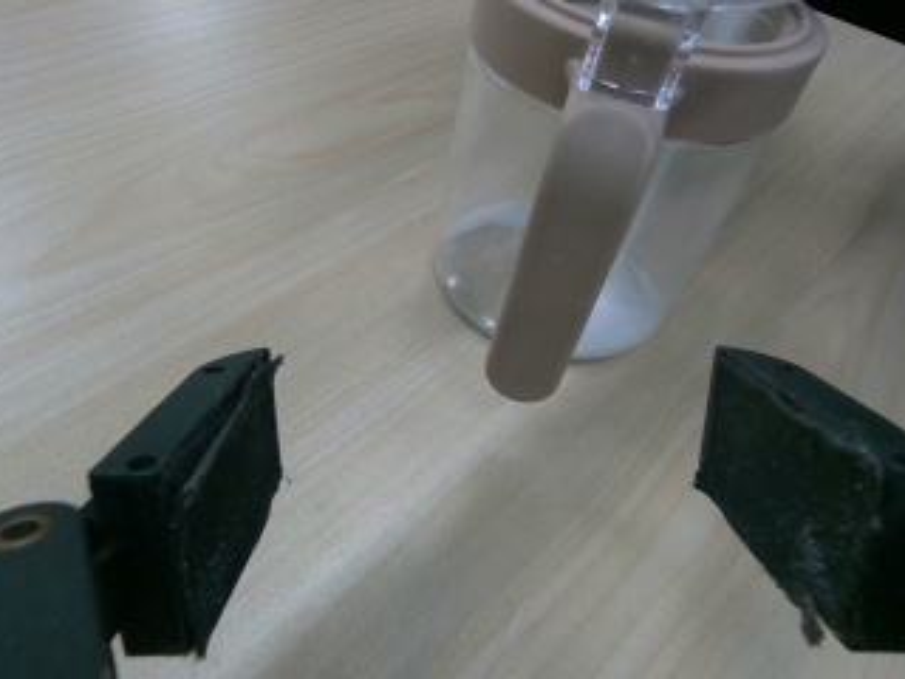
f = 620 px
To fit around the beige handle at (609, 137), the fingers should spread 0.017 meters.
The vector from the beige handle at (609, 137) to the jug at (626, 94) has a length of 0.009 meters.
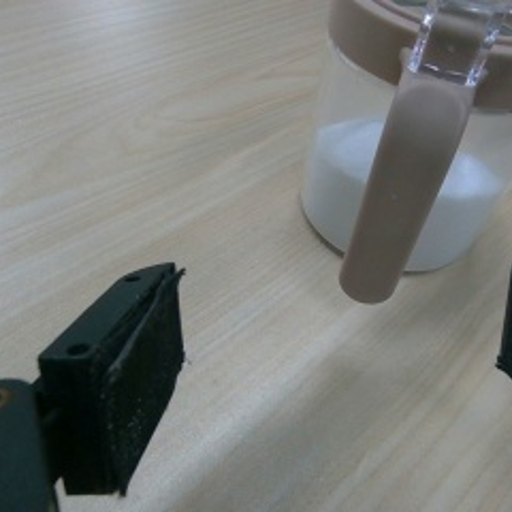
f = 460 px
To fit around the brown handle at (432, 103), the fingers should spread 0.017 meters.
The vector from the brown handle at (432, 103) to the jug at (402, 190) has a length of 0.022 meters.
